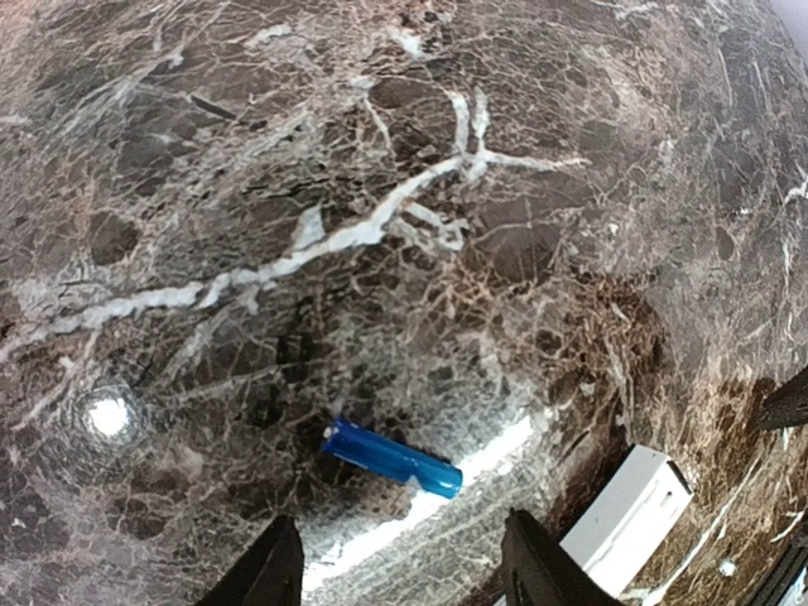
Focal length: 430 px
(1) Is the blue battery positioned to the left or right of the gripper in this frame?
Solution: left
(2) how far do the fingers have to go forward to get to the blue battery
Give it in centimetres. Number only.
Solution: 2.6
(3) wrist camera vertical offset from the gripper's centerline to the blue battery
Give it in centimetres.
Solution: up: 0.5
